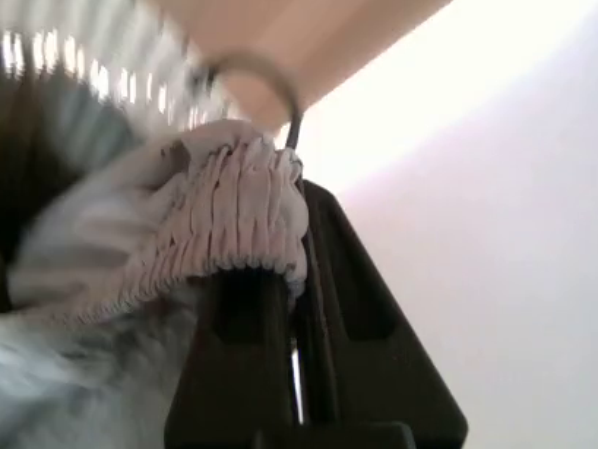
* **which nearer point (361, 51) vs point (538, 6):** Point (538, 6).
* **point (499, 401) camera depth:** 630 millimeters.
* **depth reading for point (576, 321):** 590 millimeters.
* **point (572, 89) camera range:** 651 millimeters.
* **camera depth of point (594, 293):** 585 millimeters.
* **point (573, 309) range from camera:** 595 millimeters.
